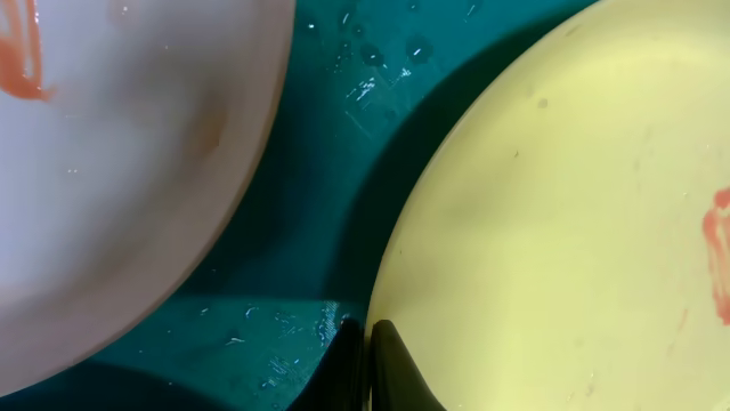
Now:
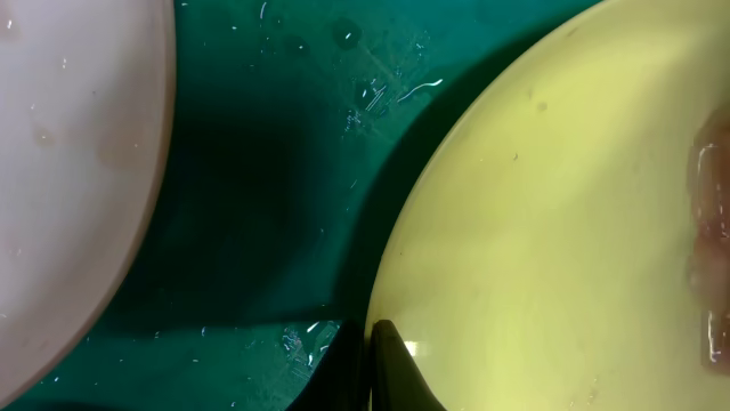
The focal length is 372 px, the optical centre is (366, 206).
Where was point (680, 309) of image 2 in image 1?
[687, 339]
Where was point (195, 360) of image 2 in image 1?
[237, 339]
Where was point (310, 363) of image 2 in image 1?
hidden
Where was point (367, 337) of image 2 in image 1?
on the gripper
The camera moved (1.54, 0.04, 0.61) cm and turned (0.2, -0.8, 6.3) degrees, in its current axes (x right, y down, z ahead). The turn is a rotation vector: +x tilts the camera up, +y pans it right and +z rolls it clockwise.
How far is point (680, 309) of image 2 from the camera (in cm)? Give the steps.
Same point in image 1: (687, 339)
Lens distortion: small
Without the rotation = (687, 339) rotated by (-0.2, 0.8, -6.3) degrees = (710, 305)
Parallax in x = 710 − 680 = 30 px
Pixels from centre = 710 − 366 = 344 px
Depth = (focal length × move right − pixels from centre × move ahead) ÷ parallax = (372 × 1.54 − 344 × 0.61) ÷ 30 = (572.88 − 209.84) ÷ 30 = 363.04 ÷ 30 = 12.1 cm
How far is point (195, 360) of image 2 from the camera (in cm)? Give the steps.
Same point in image 1: (237, 339)
Lens distortion: small
Without the rotation = (237, 339) rotated by (-0.2, 0.8, -6.3) degrees = (258, 353)
Parallax in x = 258 − 195 = 63 px
Pixels from centre = 258 − 366 = -108 px
Depth = (focal length × move right − pixels from centre × move ahead) ÷ parallax = (372 × 1.54 − (-108) × 0.61) ÷ 63 = (572.88 − (-65.88)) ÷ 63 = 638.76 ÷ 63 = 10.1 cm
